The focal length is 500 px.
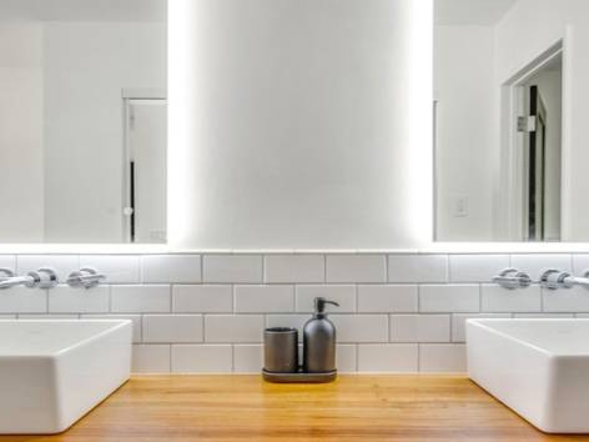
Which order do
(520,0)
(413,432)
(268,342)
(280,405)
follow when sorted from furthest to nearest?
(520,0)
(268,342)
(280,405)
(413,432)

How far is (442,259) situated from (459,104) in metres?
0.42

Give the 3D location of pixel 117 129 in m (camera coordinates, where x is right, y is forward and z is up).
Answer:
(-0.48, 1.34, 0.25)

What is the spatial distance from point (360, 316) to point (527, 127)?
684 mm

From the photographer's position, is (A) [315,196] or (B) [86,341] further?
(A) [315,196]

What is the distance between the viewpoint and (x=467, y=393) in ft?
3.53

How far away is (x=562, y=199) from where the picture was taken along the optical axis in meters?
1.36

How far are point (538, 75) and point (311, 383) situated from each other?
1.02 meters

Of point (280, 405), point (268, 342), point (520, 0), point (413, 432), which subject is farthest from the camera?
point (520, 0)

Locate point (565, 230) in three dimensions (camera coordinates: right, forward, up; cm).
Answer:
(73, 135, -3)

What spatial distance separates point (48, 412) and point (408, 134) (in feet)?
3.37

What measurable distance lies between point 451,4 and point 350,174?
53 centimetres

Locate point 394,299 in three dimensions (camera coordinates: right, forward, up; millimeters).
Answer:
(258, 1270, -201)

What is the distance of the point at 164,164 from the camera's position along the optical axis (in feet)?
4.35

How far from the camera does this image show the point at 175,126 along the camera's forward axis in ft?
4.31

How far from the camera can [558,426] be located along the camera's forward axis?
0.82 metres

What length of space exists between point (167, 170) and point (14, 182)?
0.43m

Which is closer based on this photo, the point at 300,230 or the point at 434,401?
the point at 434,401

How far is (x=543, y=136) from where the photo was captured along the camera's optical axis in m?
1.36

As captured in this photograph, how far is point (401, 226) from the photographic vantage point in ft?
4.29

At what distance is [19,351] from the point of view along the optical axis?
119cm

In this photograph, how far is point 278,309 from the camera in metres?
1.26
